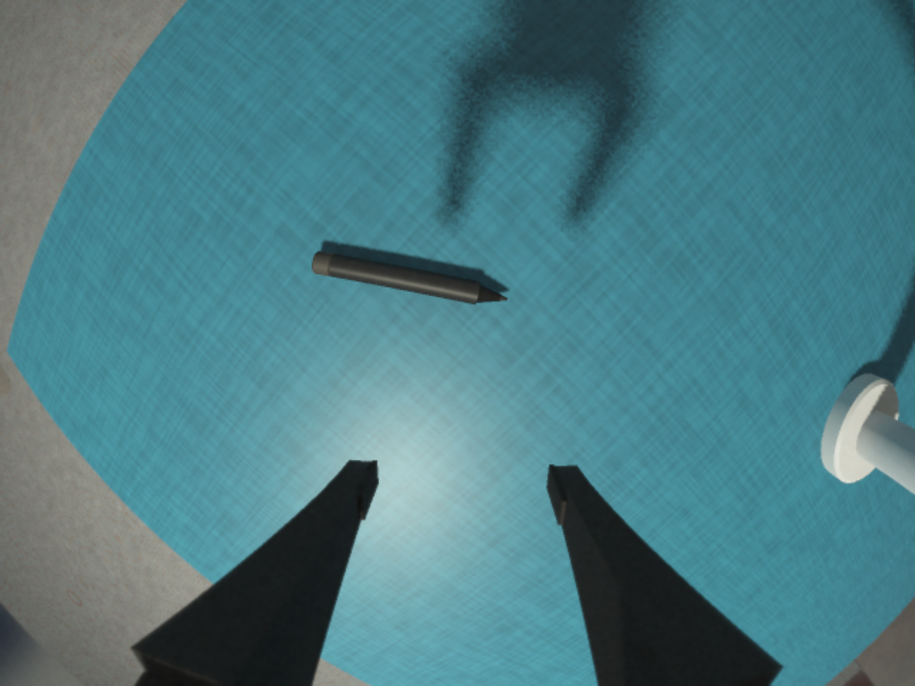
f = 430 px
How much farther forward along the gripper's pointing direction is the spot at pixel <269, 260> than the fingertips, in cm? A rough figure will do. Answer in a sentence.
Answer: Measured along the approach axis, the fingertips are short of the spot at pixel <269, 260> by 12 cm.
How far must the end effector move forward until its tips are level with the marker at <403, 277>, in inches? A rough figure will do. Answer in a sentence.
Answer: Depth-wise, along the approach, the marker at <403, 277> lies in front of the fingers by 4 in.
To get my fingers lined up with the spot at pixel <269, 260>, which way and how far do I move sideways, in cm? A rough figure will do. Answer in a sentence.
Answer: The lateral offset of the spot at pixel <269, 260> from the gripper fingertips is 11 cm left.
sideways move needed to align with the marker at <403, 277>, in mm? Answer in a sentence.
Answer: The off-center distance of the marker at <403, 277> from the gripper centerline is 31 mm left.
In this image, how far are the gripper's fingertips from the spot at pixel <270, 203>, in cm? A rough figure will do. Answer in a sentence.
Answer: From the end effector fingertips to the spot at pixel <270, 203> it is 19 cm.
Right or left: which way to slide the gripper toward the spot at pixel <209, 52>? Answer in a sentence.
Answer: In this image, the spot at pixel <209, 52> sits on the gripper's left.
